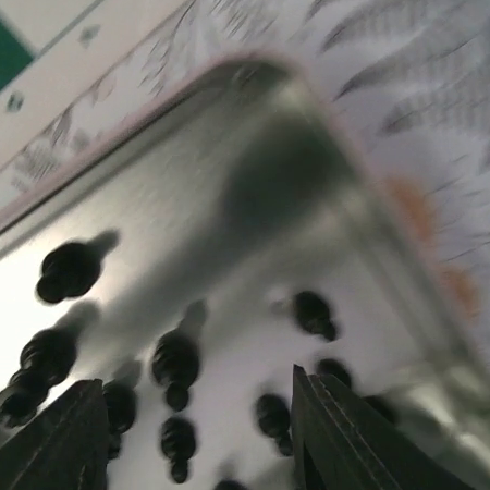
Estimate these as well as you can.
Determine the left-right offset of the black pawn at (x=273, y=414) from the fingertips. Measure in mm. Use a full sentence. The side offset from the fingertips to the black pawn at (x=273, y=414) works out to 25 mm right.
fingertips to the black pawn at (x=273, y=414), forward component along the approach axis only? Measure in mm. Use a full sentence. Ignoring sideways offset, the black pawn at (x=273, y=414) is ahead of the fingertips along the approach axis by 65 mm.
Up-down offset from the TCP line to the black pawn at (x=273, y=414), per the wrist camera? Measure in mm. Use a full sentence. According to the wrist camera, the black pawn at (x=273, y=414) sits relative to the claw's center line at 70 mm down.
